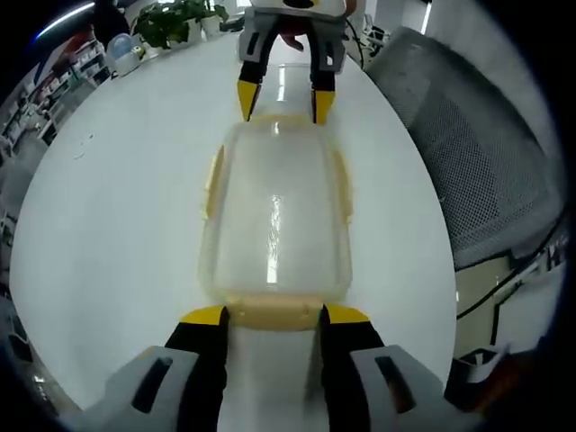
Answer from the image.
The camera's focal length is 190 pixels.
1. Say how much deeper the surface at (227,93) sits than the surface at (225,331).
0.151 m
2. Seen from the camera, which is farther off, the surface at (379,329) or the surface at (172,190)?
the surface at (172,190)
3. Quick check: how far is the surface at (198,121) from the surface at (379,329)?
0.292 m
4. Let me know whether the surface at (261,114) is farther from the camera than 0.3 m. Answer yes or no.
no
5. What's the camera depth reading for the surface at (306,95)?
0.231 m
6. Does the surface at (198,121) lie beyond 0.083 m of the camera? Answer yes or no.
yes
